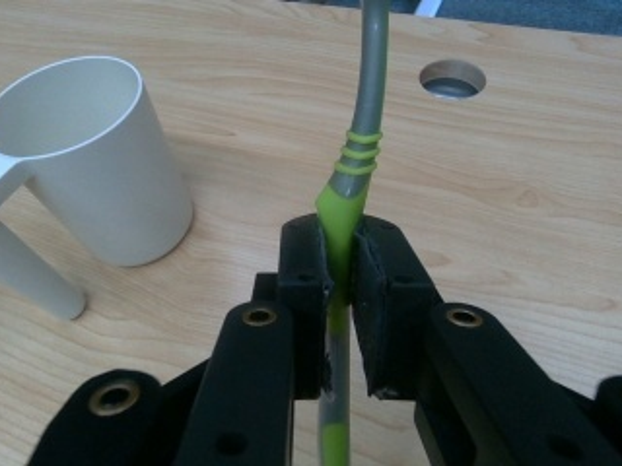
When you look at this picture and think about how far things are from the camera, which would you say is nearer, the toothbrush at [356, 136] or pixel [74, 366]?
the toothbrush at [356, 136]
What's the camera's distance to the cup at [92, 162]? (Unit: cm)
18 cm
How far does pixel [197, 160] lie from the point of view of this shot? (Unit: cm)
30 cm
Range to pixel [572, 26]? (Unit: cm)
130 cm
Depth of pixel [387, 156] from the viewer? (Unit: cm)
29 cm
